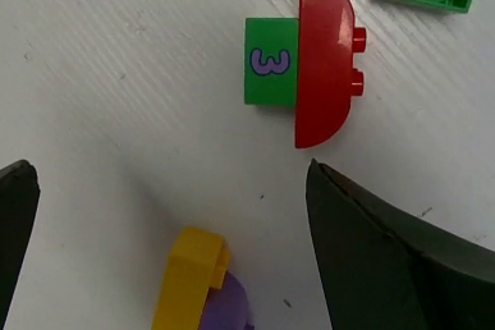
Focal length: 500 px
Query: Any idea how wide the green brick at (270, 85) is?
Result: 1.8 cm
Query: At what distance from the camera does the green brick at (270, 85) appear?
Result: 18.4 cm
Query: Can you estimate how long the green brick at (270, 85) is?
Result: 3.1 cm
